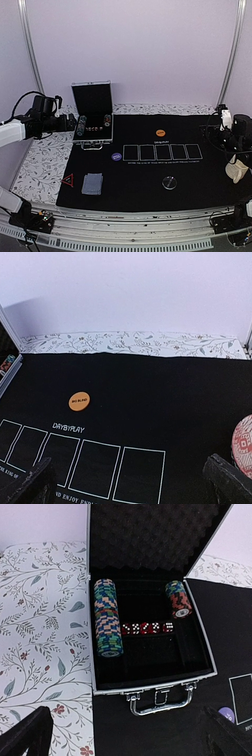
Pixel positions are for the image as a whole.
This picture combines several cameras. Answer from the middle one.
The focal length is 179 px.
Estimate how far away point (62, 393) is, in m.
0.40
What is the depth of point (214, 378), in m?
0.37
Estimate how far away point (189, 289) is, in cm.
41.3
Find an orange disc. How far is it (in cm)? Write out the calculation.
Location: (78, 401)
Opposite edges: (71, 409), (87, 393)
Apparent size = √((87 - 71)² + (409 - 393)²) = 23 px
True size ≈ 4.9 cm
Distance = focal length · true size / apparent size = 179 · 4.9 / 23 = 38.1 cm
